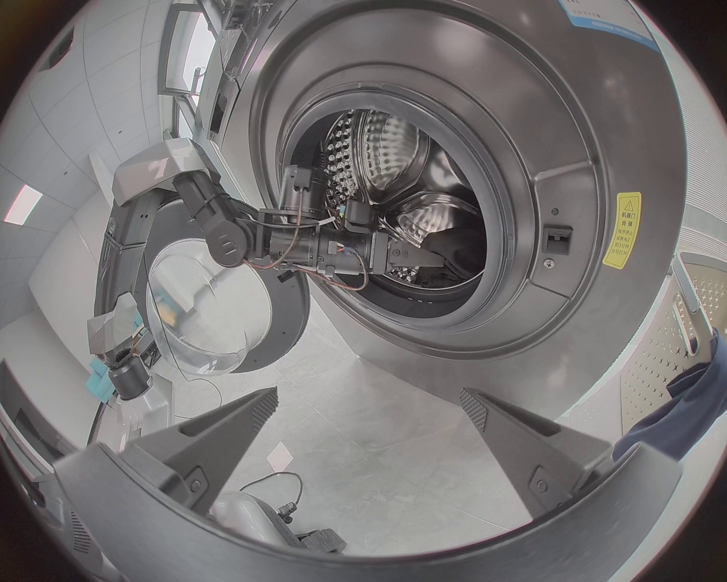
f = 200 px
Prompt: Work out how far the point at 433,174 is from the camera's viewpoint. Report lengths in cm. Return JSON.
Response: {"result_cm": 37.6}

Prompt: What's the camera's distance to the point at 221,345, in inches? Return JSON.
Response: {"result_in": 13.7}

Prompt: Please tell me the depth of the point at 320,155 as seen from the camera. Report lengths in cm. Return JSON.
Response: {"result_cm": 25.1}

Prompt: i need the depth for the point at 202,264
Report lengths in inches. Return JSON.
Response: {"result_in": 11.8}

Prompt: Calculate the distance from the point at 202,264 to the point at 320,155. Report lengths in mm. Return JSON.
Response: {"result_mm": 284}

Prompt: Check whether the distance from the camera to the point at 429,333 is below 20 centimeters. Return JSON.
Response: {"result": false}

